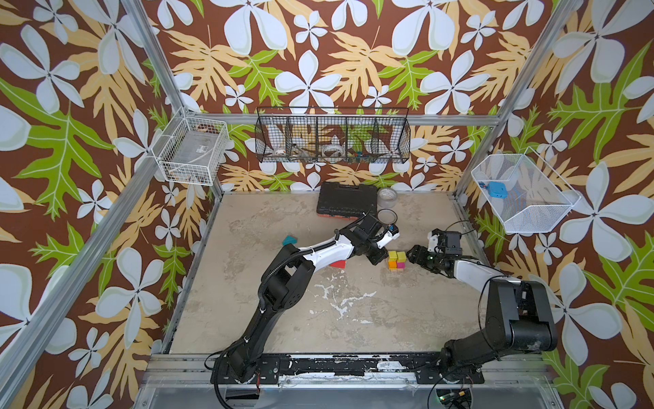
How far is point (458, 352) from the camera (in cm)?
63.9
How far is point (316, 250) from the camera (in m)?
0.612
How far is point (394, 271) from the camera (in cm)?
95.3
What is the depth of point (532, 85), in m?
0.829
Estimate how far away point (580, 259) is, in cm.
64.3
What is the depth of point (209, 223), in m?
1.170
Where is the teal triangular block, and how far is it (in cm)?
(288, 239), 103.6 cm
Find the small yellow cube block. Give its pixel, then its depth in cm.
(401, 258), 92.8 cm
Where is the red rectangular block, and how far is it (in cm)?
(341, 264), 98.6 cm
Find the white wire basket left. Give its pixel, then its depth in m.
(192, 150), 0.874 m
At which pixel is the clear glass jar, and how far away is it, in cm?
(386, 197), 120.2 cm
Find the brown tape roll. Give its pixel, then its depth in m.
(387, 216), 1.130 m
